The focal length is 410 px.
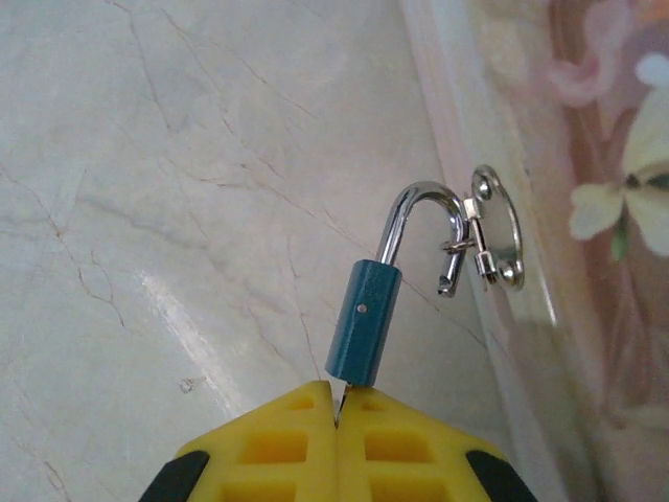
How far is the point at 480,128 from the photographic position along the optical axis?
0.486ft

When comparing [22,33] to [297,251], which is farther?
[22,33]

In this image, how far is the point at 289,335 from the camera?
155 millimetres

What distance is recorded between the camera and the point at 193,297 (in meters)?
0.164

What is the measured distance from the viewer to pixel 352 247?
154 millimetres

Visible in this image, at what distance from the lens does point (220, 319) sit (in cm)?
16.1

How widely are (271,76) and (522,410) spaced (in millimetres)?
156

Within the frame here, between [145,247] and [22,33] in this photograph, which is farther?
[22,33]

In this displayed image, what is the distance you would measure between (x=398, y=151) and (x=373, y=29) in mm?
51

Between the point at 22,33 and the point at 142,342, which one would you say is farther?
the point at 22,33

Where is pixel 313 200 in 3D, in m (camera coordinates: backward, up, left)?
(-0.159, 0.020, 0.006)

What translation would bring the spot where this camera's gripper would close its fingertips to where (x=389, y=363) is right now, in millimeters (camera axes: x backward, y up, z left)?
(-55, -5, -20)

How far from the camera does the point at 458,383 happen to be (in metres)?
0.143

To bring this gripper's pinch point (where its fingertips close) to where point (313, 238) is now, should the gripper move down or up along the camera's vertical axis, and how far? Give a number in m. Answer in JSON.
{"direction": "up", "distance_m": 0.040}

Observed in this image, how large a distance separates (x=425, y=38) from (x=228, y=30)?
0.269 ft

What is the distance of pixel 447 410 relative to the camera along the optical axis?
0.468ft

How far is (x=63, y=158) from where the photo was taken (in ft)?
0.594

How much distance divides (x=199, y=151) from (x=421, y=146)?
9.0 cm

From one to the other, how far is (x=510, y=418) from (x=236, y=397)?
9.9 centimetres

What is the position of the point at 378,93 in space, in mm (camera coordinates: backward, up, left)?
(-158, 61, -19)

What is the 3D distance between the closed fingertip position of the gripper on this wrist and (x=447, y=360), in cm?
6.5

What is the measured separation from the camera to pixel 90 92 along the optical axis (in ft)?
0.597

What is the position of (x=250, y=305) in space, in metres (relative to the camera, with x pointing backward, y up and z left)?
(-0.159, -0.021, 0.031)

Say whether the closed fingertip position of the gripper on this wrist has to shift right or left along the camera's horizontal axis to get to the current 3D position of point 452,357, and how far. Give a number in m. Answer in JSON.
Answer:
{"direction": "right", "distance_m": 0.042}

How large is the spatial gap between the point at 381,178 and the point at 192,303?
8.9 cm
